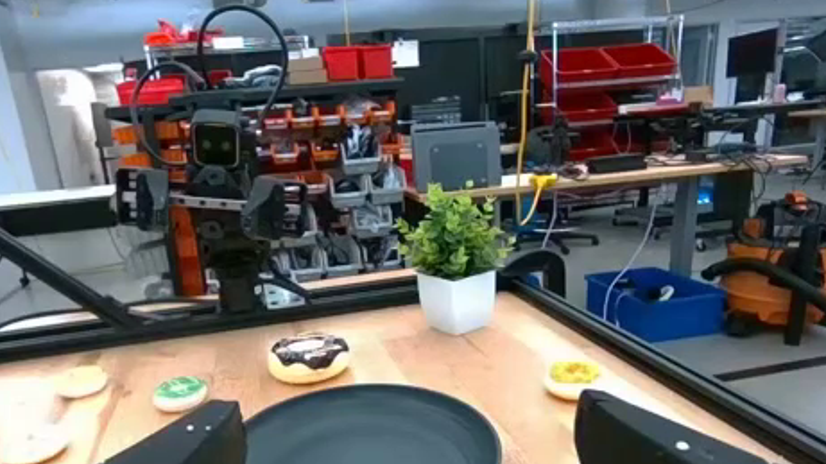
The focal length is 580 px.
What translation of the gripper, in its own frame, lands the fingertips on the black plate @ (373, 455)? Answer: Right by 0.1 centimetres, down by 18.7 centimetres and forward by 26.2 centimetres.
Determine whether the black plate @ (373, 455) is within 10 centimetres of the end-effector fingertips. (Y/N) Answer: N.
